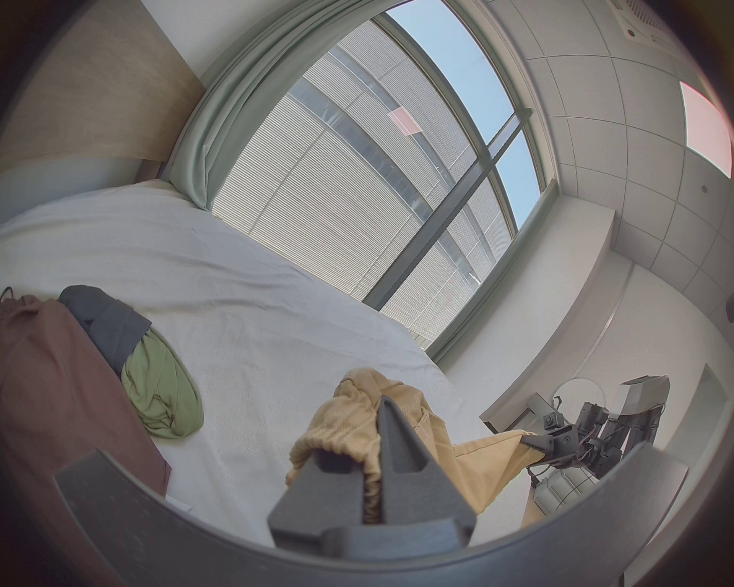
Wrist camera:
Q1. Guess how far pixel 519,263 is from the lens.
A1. Roughly 1.828 m.

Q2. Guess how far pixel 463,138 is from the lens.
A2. Roughly 1.277 m.

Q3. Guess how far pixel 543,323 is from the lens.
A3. Roughly 1.476 m.

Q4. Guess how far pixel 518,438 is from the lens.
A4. Roughly 0.189 m.

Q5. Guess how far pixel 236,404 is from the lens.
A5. Roughly 0.252 m.

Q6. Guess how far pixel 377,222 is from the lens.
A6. Roughly 1.347 m.

